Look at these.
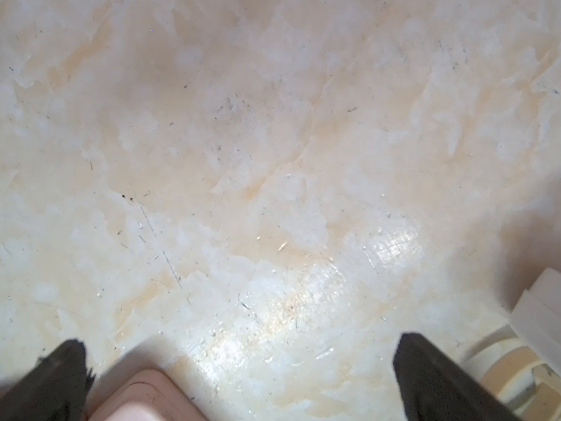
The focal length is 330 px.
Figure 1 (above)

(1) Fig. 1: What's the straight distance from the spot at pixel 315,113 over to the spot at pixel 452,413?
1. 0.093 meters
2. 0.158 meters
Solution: 2
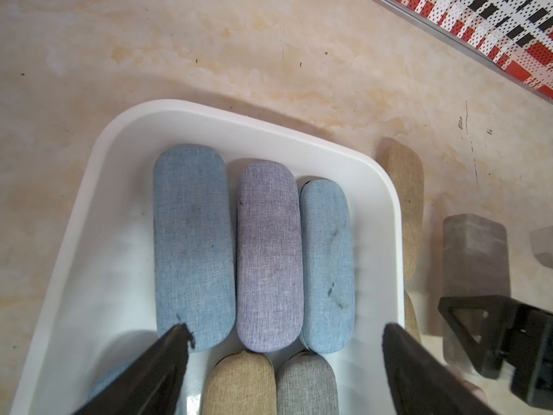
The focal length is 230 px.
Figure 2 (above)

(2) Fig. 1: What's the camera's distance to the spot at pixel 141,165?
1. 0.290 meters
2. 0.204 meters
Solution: 2
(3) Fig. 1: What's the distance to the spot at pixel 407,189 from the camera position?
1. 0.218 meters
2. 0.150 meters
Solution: 1
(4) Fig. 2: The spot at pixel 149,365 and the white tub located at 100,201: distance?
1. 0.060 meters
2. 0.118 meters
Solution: 2
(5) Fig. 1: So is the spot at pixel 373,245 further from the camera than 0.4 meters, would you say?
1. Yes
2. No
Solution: 2
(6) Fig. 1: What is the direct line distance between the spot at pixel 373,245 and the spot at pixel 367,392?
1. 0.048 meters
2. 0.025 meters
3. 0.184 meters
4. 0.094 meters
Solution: 4
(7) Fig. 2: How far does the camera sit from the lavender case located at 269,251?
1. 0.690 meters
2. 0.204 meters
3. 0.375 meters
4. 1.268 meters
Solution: 2
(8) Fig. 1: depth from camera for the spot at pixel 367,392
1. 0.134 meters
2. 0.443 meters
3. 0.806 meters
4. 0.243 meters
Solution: 4
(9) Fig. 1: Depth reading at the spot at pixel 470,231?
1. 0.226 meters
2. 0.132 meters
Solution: 1
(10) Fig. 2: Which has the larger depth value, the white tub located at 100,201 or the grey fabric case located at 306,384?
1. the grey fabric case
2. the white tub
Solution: 1
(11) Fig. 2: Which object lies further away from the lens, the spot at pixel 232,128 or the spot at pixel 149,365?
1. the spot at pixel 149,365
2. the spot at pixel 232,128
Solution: 2
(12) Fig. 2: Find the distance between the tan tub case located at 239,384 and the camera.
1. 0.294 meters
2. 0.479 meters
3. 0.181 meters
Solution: 3
